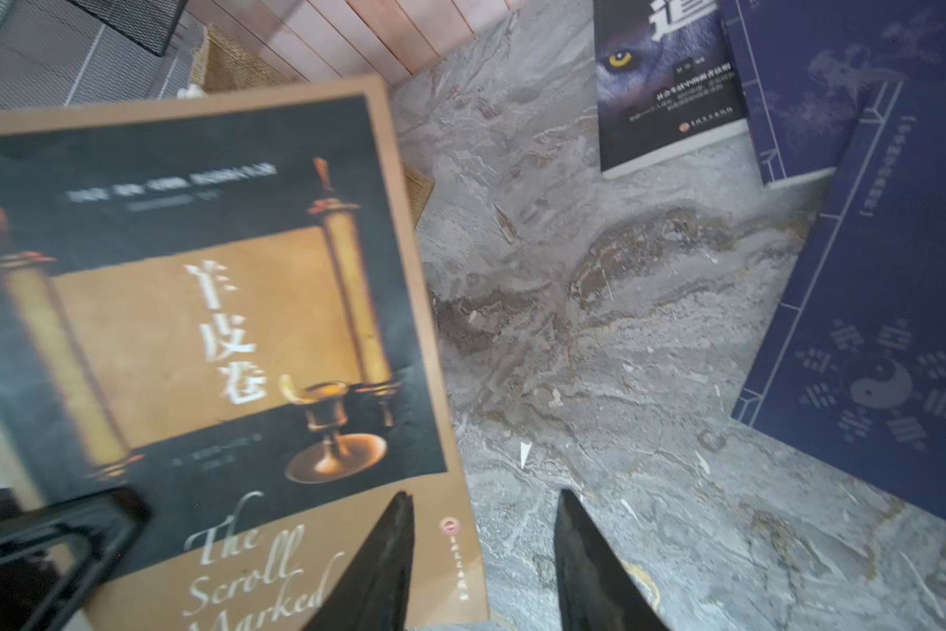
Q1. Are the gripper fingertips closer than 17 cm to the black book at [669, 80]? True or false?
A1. false

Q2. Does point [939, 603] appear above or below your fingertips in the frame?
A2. below

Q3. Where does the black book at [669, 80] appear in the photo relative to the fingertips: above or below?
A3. above

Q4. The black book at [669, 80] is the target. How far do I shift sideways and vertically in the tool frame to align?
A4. right 14.2 cm; up 11.4 cm

